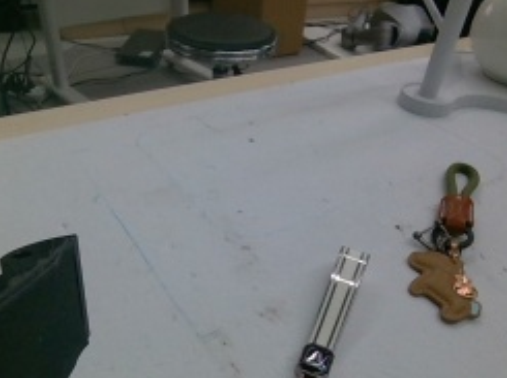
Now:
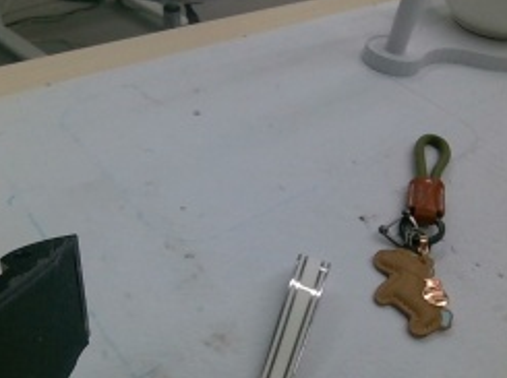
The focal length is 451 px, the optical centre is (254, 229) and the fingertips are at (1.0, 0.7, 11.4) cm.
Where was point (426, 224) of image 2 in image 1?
[456, 233]
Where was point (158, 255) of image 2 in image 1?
[219, 245]
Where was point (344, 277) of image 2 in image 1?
[381, 272]
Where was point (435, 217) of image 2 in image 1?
[465, 228]
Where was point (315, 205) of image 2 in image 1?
[355, 214]
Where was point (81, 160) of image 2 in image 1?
[154, 172]
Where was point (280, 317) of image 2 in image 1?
[324, 296]
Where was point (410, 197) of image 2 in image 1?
[442, 210]
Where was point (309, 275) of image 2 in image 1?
[349, 267]
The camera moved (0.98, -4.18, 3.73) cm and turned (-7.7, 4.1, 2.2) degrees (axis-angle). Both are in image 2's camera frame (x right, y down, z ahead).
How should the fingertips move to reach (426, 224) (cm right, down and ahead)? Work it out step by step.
In image 1: (456, 233)
Lens distortion: small
With the camera's turn undone = (456, 233) rotated by (7.7, -4.1, -2.2) degrees = (419, 166)
Disparity in y = 166 - 224 = -58 px
Pixels from centre = 166 - 229 = -63 px
Depth = (focal length × move down - pixels from centre × move ahead) / disparity = (451 × (-4.18) - (-63) × 3.73) / (-58) = (-1885.18 - (-234.99)) / (-58) = -1650.19 / (-58) = 28.5 cm
Right of the camera = (x - centre x) × depth / focal length = (426 - 254) × 28.5 / 451 = 10.9 cm
Down from the camera = (y - centre y) × depth / focal length = (224 - 229) × 28.5 / 451 = -0.3 cm
From the fingertips = (right, down, depth) - fingertips = (10.9, -0.3, 28.5) - (1.0, 0.7, 11.4) = (9.9, -1.0, 17.1) cm
Between the fingers? no
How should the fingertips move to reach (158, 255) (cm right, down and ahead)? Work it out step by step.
In image 1: (219, 245)
Lens distortion: small
With the camera's turn undone = (219, 245) rotated by (7.7, -4.1, -2.2) degrees = (186, 186)
Disparity in y = 186 - 255 = -69 px
Pixels from centre = 186 - 229 = -43 px
Depth = (focal length × move down - pixels from centre × move ahead) / disparity = (451 × (-4.18) - (-43) × 3.73) / (-69) = (-1885.18 - (-160.39)) / (-69) = -1724.79 / (-69) = 25.0 cm
Right of the camera = (x - centre x) × depth / focal length = (158 - 254) × 25.0 / 451 = -5.3 cm
Down from the camera = (y - centre y) × depth / focal length = (255 - 229) × 25.0 / 451 = 1.4 cm
From the fingertips = (right, down, depth) - fingertips = (-5.3, 1.4, 25.0) - (1.0, 0.7, 11.4) = (-6.3, 0.7, 13.6) cm
Between the fingers? no
